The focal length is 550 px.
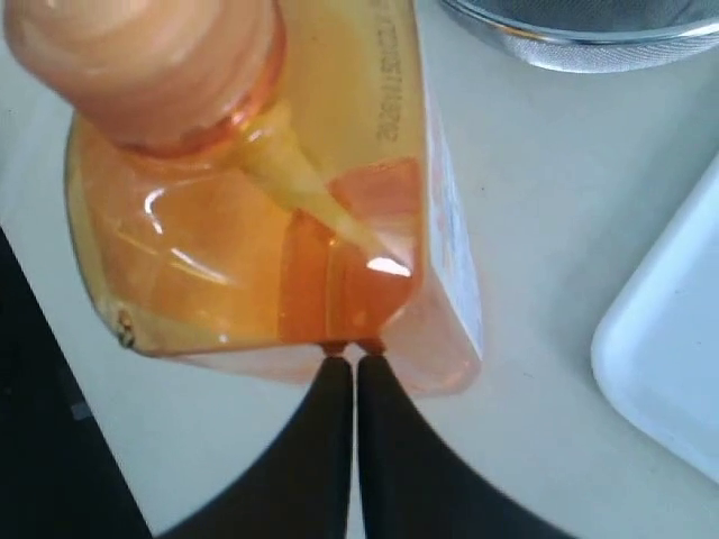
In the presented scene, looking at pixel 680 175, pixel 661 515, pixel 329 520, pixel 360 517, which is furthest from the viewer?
pixel 680 175

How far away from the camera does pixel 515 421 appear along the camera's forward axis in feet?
0.810

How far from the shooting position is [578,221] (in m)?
0.272

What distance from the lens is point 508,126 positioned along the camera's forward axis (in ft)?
0.984

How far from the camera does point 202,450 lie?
0.911ft

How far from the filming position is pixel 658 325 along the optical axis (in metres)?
0.246

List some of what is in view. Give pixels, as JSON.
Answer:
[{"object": "bowl", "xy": [584, 27]}]

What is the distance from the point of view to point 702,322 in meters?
0.242

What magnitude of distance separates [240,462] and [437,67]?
24.0cm

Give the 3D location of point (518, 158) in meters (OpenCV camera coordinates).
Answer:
(0.085, -0.046, 0.292)

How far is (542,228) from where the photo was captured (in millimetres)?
275

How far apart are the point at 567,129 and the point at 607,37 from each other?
0.073 meters

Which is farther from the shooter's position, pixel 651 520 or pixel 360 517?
pixel 651 520

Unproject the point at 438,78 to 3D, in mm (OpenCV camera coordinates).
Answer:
(47, -98, 323)

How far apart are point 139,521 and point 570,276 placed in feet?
0.791

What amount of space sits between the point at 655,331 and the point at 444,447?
0.665 ft

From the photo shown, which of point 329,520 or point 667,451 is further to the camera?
point 667,451

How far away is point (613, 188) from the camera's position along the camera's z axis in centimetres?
27.3
